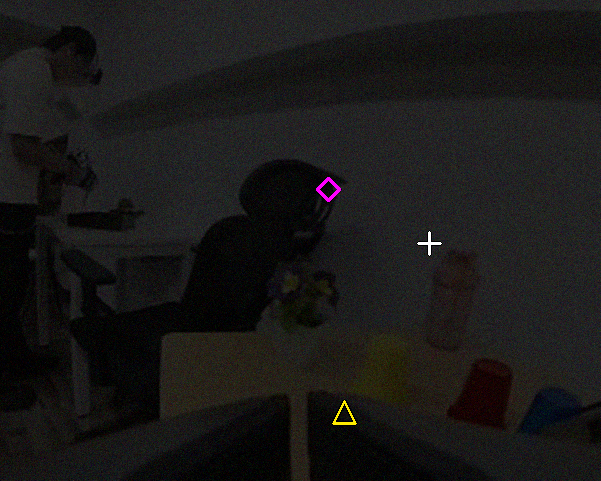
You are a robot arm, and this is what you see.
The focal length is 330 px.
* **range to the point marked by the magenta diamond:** 0.808m.
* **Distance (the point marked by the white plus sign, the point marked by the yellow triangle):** 0.862m.
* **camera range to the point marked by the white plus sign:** 0.883m.
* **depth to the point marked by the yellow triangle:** 0.095m.
